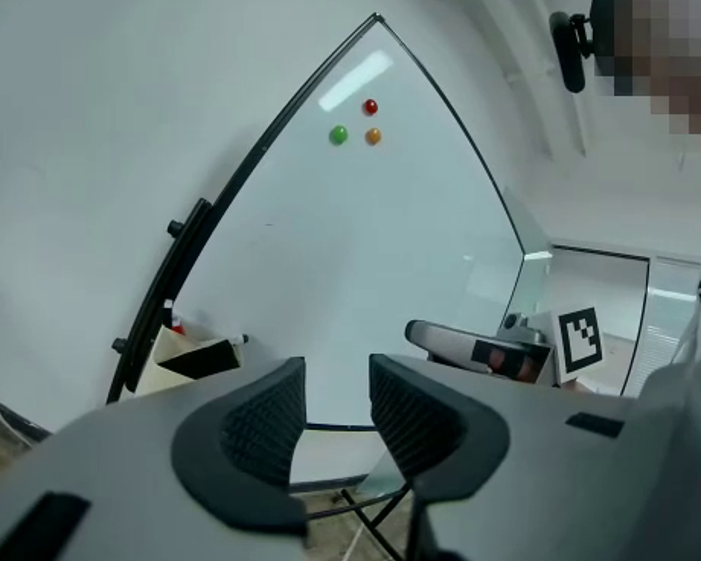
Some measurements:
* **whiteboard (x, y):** (343, 261)
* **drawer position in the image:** No drawer visible
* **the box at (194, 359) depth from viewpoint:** 9.5 inches
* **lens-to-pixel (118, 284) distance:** 9.2 inches
